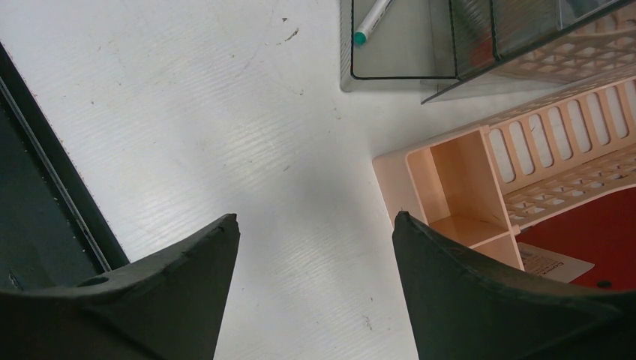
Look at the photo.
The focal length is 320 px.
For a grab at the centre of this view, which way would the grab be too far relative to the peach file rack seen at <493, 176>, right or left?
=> left
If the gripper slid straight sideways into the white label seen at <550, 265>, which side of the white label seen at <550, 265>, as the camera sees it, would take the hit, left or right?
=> left
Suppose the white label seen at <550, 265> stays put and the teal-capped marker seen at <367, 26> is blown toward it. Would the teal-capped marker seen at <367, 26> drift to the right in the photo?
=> yes
